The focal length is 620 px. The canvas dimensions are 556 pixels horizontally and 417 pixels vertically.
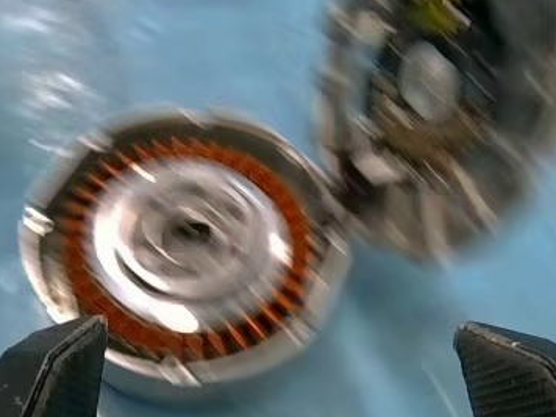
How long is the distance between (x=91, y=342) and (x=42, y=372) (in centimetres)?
1.7

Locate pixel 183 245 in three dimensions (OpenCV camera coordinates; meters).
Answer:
(-0.029, 0.012, 0.186)

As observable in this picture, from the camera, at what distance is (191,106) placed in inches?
10.09

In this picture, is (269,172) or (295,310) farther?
(269,172)

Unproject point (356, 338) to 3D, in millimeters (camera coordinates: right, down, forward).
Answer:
(26, 43, 204)

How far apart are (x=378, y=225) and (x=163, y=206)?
6.6 centimetres

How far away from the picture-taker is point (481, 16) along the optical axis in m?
0.17

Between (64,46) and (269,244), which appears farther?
(64,46)

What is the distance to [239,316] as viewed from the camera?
0.575ft

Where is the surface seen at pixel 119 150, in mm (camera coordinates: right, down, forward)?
(-52, -19, 201)

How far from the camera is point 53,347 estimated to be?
8.1 centimetres

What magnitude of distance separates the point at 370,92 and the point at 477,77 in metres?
0.03

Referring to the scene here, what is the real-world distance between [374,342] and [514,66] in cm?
9.4

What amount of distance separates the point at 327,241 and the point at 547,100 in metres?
0.07

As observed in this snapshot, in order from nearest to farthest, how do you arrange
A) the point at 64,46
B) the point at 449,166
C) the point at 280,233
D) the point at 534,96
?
the point at 534,96 < the point at 449,166 < the point at 280,233 < the point at 64,46

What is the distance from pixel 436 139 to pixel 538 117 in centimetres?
3.1

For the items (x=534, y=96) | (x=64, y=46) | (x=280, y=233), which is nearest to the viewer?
(x=534, y=96)

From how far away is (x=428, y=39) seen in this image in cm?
17.8

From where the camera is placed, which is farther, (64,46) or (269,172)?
(64,46)

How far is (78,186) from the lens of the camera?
0.19m

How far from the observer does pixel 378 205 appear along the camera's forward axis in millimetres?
186

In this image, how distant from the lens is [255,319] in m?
0.17

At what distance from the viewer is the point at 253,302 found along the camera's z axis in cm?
17.8
